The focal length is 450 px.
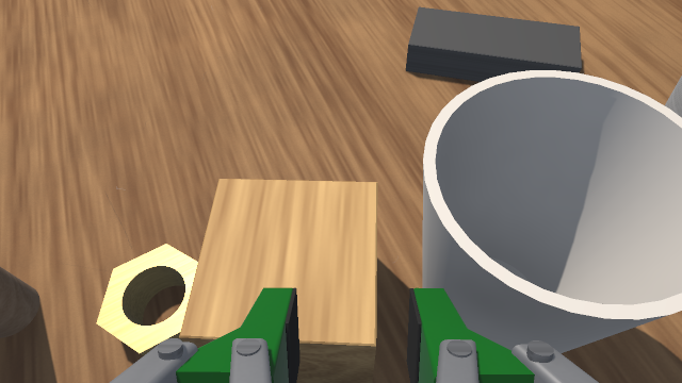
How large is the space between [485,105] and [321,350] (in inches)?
3.39

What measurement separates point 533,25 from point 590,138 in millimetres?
152

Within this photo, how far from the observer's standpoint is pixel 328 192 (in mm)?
155

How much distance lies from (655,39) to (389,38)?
0.541ft

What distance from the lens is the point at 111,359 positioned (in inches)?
7.13

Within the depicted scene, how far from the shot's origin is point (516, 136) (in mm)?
144

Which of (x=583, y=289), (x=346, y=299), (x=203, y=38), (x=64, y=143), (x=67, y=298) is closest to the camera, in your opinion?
(x=346, y=299)

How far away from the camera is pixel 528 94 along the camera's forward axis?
0.432ft

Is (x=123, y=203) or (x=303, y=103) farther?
(x=303, y=103)

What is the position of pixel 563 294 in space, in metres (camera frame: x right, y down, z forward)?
(0.083, 0.038, 0.169)

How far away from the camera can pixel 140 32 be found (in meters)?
0.302

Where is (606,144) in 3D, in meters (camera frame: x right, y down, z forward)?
(0.079, -0.014, 0.134)

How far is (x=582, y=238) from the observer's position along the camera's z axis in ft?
0.512

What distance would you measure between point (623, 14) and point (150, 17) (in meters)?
0.317

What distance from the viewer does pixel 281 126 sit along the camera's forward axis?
25.0 centimetres

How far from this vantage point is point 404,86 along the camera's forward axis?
0.264m

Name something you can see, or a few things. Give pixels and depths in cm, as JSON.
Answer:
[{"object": "cup", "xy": [554, 209], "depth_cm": 16.1}, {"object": "block", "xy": [297, 253], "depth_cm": 14.2}, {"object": "nut", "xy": [137, 294], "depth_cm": 18.5}]

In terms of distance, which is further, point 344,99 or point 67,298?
point 344,99
